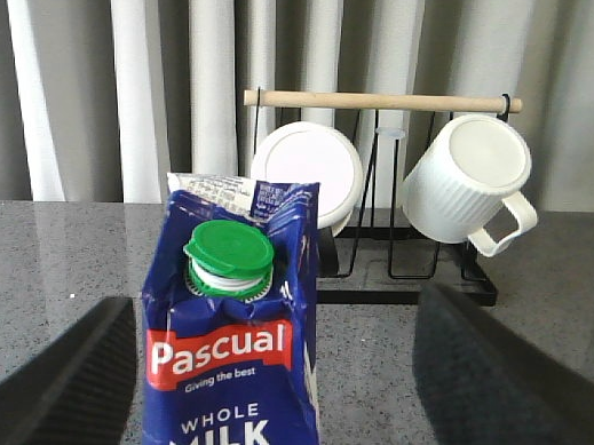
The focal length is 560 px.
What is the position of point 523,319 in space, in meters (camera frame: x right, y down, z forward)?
(0.199, 0.085, 0.508)

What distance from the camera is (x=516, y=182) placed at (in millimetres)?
435

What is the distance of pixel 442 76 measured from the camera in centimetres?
65.9

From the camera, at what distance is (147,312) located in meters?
0.18

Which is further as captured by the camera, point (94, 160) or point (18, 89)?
point (94, 160)

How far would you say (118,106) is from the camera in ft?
2.05

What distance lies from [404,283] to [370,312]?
0.205 ft

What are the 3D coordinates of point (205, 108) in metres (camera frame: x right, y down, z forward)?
(-0.102, -0.128, 0.617)

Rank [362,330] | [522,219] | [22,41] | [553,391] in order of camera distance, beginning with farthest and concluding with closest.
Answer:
[22,41] > [362,330] > [522,219] > [553,391]

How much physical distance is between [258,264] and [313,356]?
43 mm

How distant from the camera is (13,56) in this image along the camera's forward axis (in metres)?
0.64

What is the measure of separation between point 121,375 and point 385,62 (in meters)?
0.56

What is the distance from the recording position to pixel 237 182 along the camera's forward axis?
0.23 meters

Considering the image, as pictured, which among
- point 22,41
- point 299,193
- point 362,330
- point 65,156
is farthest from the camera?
point 65,156

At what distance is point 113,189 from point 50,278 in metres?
0.20

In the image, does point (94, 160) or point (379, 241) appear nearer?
point (379, 241)

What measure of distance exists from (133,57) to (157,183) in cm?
14.7

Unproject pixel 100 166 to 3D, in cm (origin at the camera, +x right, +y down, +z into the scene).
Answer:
(-23.8, -6.8, 67.4)

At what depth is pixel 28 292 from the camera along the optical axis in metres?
0.50

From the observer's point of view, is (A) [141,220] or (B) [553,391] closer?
(B) [553,391]

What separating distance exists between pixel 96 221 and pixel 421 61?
16.63 inches

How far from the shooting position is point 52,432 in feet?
0.25

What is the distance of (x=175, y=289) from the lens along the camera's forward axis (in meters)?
0.19
